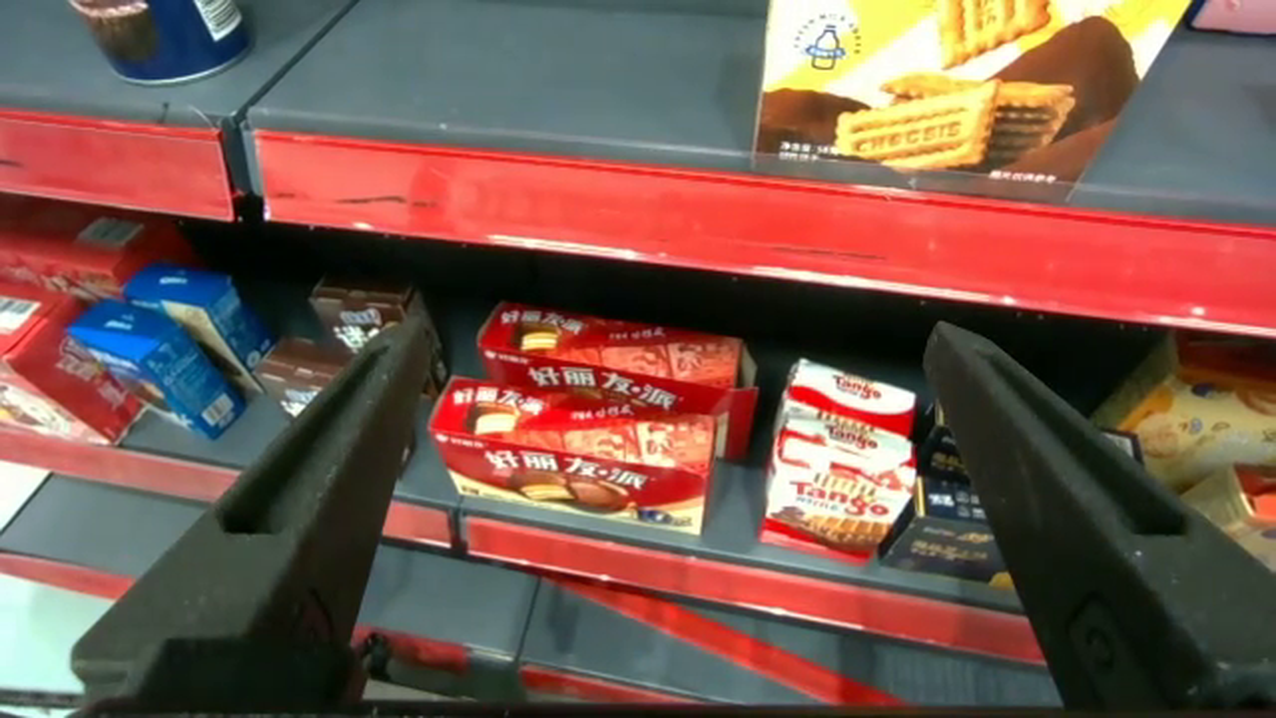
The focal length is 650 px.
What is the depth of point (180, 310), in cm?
63.0
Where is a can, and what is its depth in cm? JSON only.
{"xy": [170, 40], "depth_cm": 31.2}
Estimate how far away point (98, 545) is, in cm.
105.0
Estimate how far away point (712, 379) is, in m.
0.570
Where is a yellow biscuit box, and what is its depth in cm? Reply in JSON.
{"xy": [967, 86], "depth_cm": 21.5}
